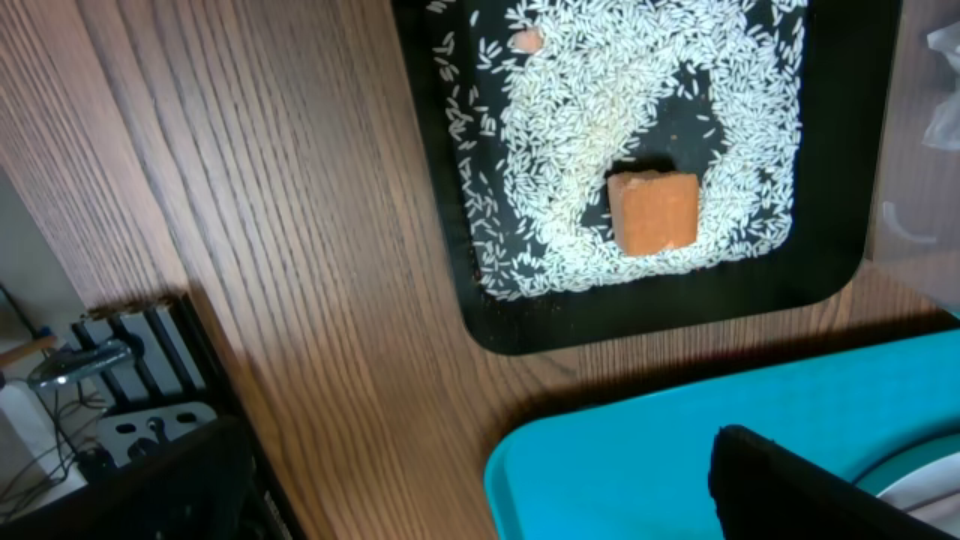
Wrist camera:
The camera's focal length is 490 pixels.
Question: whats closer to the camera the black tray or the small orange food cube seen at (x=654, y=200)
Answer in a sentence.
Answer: The small orange food cube is closest.

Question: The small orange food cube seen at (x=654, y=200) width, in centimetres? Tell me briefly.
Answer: About 3.9 cm, judging by the image.

